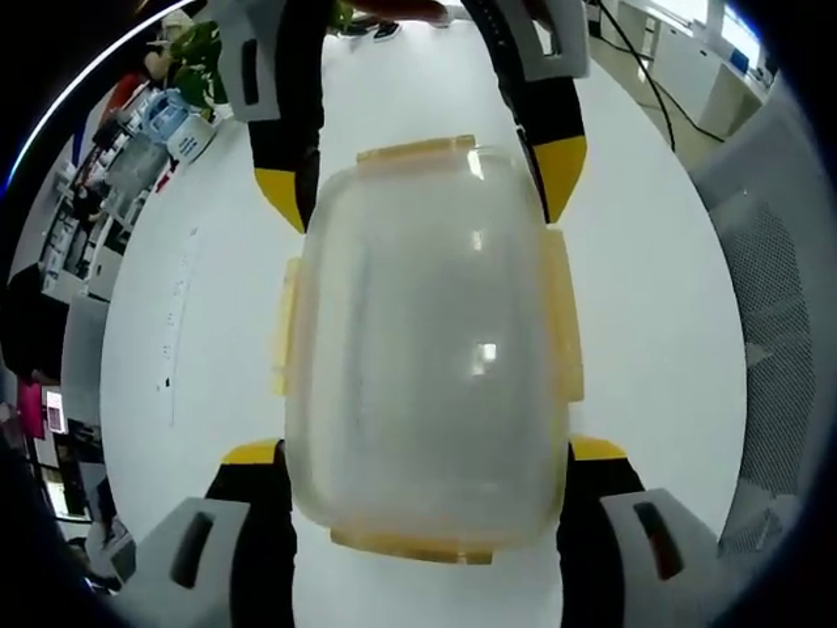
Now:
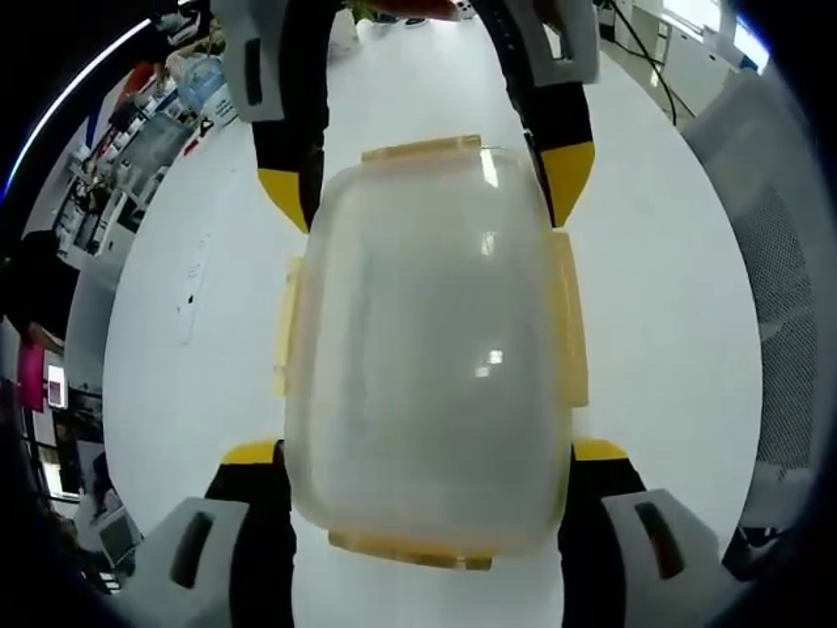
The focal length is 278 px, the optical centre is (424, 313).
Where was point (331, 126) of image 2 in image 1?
hidden
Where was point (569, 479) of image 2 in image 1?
on the gripper
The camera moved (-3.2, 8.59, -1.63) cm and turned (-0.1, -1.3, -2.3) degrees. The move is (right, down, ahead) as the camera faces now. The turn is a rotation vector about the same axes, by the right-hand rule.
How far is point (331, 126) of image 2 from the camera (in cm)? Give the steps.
In image 1: hidden, so can't triangulate
Estimated depth ≈ 26.3 cm
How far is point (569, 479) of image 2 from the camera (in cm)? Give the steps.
In image 1: it moves with the camera, so can't triangulate
Estimated depth ≈ 7.0 cm
